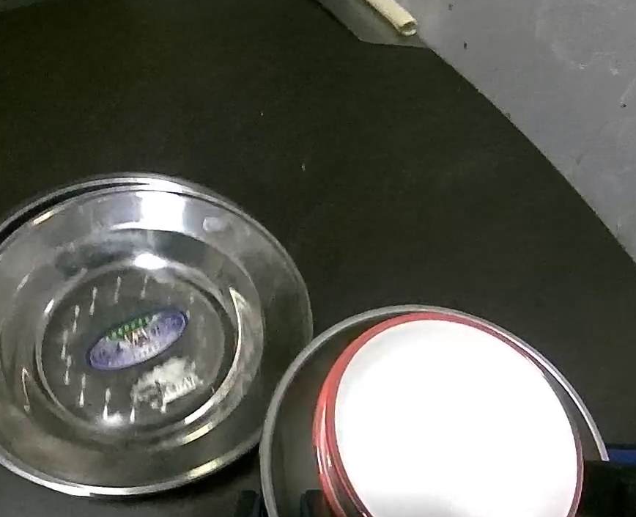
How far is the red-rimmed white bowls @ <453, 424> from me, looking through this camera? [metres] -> Along the camera's viewing axis, the red-rimmed white bowls @ <453, 424> is 0.163 metres out.
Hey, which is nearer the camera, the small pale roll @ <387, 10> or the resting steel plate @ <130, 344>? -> Looking at the small pale roll @ <387, 10> and the resting steel plate @ <130, 344>, what sits nearer the lens is the resting steel plate.
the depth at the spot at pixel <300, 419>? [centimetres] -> The spot at pixel <300, 419> is at a depth of 16.3 centimetres.
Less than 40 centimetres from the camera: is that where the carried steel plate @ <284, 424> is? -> yes
